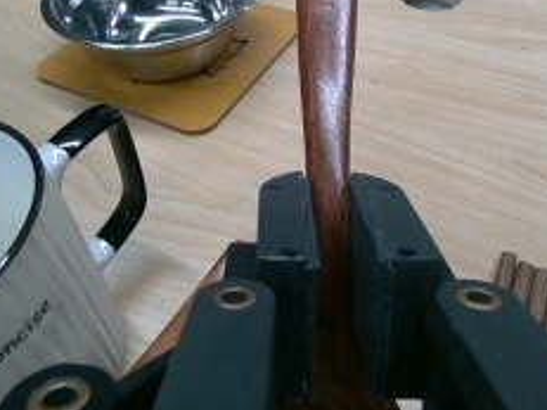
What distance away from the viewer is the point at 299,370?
0.254ft

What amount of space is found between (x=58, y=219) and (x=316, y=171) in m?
0.094

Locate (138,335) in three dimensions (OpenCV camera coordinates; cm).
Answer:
(-5.7, 5.5, 22.1)

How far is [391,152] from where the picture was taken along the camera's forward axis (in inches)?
11.01

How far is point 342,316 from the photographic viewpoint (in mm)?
91

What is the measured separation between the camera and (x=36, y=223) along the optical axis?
0.451 feet

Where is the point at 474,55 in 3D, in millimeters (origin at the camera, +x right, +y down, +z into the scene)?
(132, -98, 330)

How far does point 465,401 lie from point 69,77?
1.084 ft

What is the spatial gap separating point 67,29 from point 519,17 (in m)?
0.300

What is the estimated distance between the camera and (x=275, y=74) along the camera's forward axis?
1.076 feet

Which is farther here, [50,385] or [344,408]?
[344,408]

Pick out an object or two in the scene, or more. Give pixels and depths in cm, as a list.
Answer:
- long reddish-brown wooden spoon (327, 53): 9.3 cm

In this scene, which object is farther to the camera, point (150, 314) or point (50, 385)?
point (150, 314)

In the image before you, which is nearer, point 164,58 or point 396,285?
point 396,285

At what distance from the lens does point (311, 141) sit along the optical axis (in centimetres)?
9.2

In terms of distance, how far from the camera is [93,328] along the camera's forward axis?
180 mm

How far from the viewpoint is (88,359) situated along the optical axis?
0.595 ft
